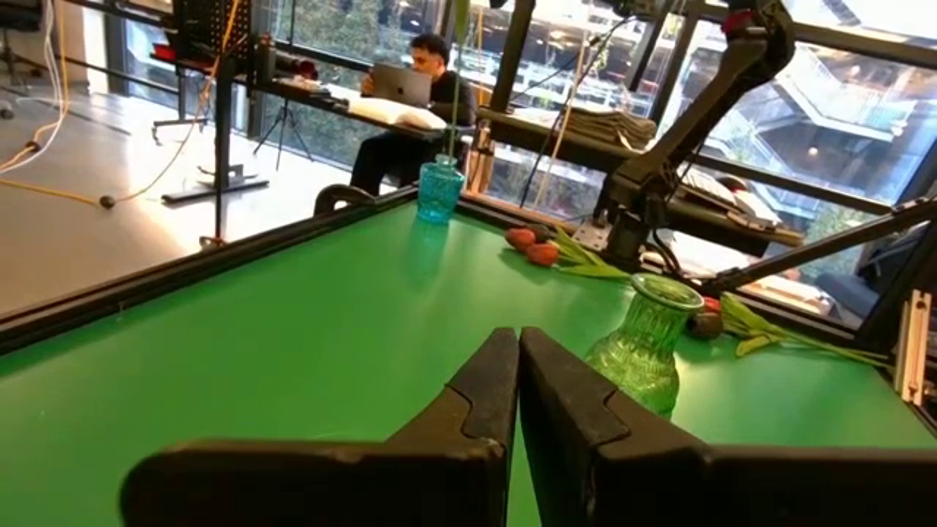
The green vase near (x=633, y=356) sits 25.8 centimeters from the gripper's fingertips.
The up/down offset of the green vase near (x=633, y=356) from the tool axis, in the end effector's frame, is 12.0 centimeters down.
